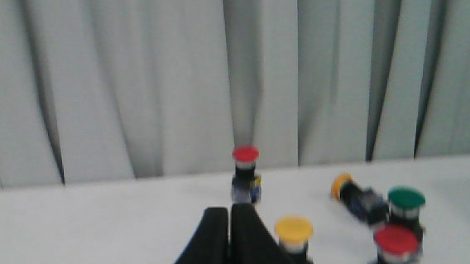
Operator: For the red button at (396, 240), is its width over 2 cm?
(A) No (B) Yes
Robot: B
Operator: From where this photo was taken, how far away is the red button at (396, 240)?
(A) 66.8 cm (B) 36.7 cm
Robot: B
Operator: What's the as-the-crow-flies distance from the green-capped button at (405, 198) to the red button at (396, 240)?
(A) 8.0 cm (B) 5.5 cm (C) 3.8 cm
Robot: A
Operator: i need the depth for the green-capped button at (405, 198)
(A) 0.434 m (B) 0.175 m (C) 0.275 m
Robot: A
